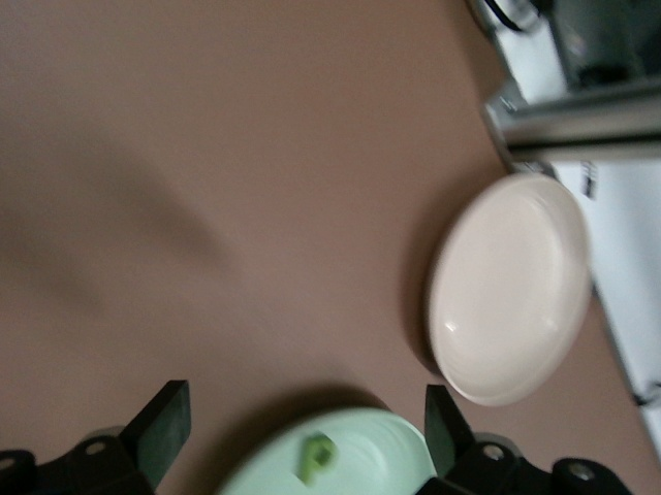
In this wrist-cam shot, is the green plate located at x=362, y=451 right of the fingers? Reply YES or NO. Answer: YES
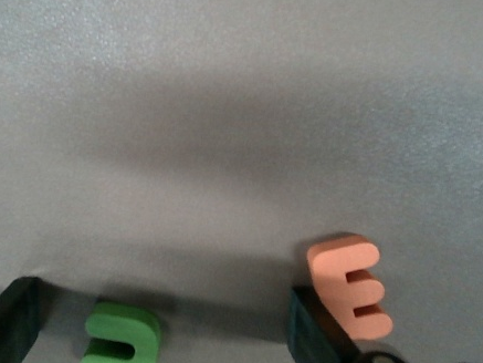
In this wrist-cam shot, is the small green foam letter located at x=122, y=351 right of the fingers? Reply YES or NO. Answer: NO
